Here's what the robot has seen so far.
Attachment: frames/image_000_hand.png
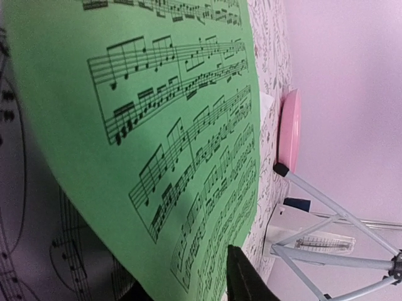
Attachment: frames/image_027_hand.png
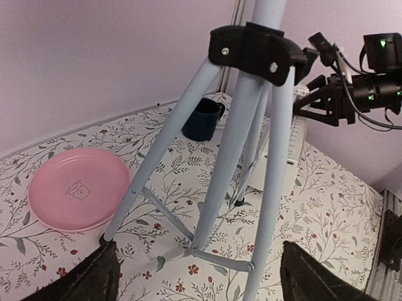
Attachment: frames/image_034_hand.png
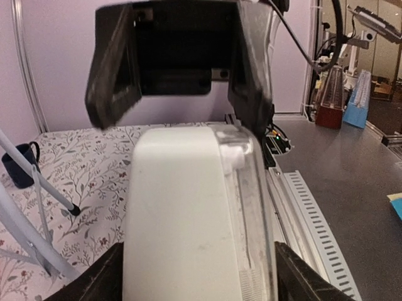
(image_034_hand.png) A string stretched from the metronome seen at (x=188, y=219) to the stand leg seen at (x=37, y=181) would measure 27 cm.
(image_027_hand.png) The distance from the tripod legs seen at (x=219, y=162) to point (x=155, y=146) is 5 cm.
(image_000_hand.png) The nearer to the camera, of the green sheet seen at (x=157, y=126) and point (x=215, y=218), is the green sheet seen at (x=157, y=126).
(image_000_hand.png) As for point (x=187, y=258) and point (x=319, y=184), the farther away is point (x=319, y=184).
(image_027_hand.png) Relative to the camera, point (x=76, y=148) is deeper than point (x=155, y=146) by 27 cm.
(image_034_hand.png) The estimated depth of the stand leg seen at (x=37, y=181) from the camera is 23 cm.
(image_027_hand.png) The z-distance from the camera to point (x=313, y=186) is 47 cm.
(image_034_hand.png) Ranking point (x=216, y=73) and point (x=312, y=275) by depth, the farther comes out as point (x=216, y=73).
